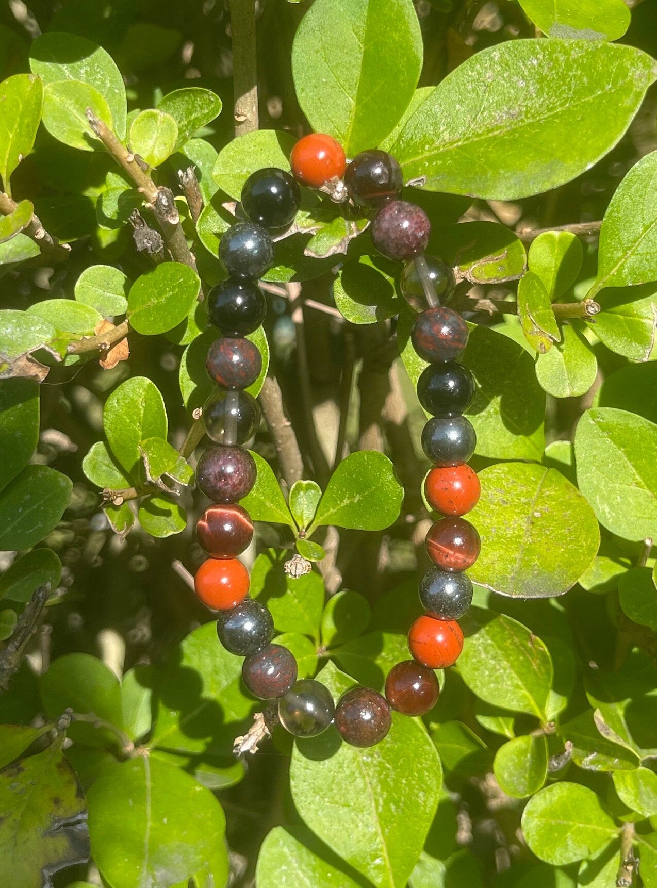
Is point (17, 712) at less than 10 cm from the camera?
No
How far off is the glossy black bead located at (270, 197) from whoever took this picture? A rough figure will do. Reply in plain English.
Estimated at 15 cm.
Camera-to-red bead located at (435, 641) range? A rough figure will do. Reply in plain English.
About 16 cm.
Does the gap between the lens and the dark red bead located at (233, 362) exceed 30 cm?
No
